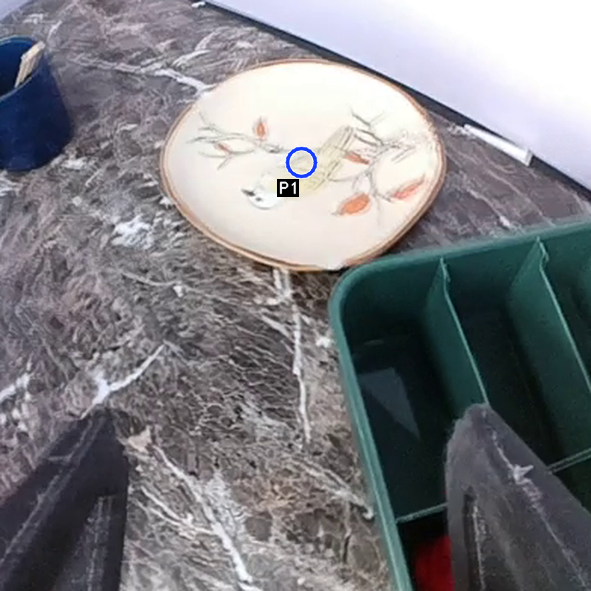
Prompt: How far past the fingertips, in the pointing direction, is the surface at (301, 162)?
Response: 29.8 cm

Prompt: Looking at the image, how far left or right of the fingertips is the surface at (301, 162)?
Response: right 0.8 cm

